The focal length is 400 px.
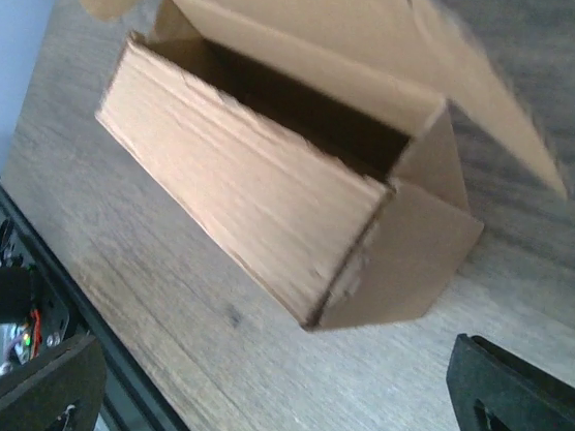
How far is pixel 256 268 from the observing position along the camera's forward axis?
132 mm

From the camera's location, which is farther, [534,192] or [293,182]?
[534,192]

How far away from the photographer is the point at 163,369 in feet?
0.972

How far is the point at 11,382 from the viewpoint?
0.215 ft

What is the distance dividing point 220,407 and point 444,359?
0.148 metres

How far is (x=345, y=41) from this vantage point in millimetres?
113

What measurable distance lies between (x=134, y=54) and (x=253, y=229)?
131mm

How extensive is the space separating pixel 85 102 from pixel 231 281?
0.312 m

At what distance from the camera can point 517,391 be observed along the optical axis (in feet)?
0.232

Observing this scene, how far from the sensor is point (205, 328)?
0.275m

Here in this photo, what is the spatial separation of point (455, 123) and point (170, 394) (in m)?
0.257

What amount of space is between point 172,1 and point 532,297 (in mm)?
219

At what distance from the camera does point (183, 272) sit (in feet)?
0.977

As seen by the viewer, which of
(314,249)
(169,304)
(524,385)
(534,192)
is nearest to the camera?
(524,385)

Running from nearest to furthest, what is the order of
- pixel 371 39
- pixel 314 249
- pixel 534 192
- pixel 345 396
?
pixel 371 39, pixel 314 249, pixel 534 192, pixel 345 396

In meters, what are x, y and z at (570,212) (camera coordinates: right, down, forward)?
(0.110, -0.001, 0.161)

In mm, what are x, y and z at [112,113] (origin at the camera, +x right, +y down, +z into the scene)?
(-93, -54, 210)

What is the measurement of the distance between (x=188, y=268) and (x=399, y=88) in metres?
0.218

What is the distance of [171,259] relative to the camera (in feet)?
1.015

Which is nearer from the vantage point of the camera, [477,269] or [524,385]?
[524,385]

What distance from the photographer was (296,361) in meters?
0.228

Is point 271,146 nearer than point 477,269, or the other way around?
point 271,146

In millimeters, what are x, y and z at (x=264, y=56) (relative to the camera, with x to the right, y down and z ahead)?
(-11, -73, 185)
